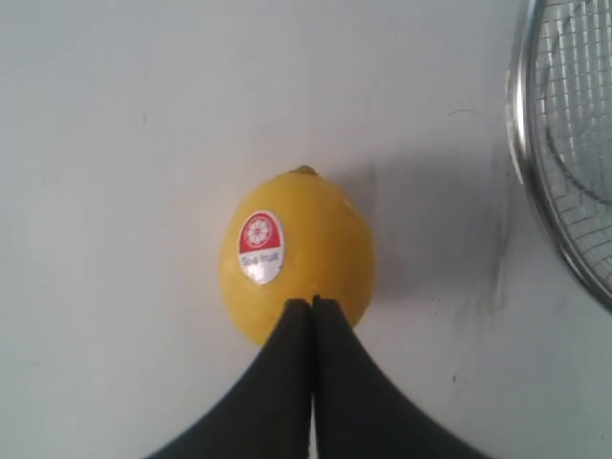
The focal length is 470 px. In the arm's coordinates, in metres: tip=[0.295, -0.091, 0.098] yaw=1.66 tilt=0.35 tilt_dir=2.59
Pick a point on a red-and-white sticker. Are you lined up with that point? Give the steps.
Red-and-white sticker: pixel (260, 247)
Going straight down, the gripper lands at: (290, 301)
Error right in the picture ≈ -0.010 m
Error up in the picture ≈ 0.017 m
Picture right, in the arm's axes = (cos(yaw), sin(yaw)) = (cos(1.66), sin(1.66)) = (-0.089, 0.996)
Picture up, in the arm's axes = (-sin(yaw), cos(yaw)) = (-0.996, -0.089)
Move = error right × picture right + error up × picture up = -0.010 × (-0.089, 0.996) + 0.017 × (-0.996, -0.089) = (-0.016, -0.011) m
Goal = tip + move = (0.295, -0.091) + (-0.016, -0.011) = (0.279, -0.102) m
Distance to move = √((-0.016)² + (-0.011)²) = 0.019 m
Lined up (within 0.02 m)? 0.019 < 0.02, so yes
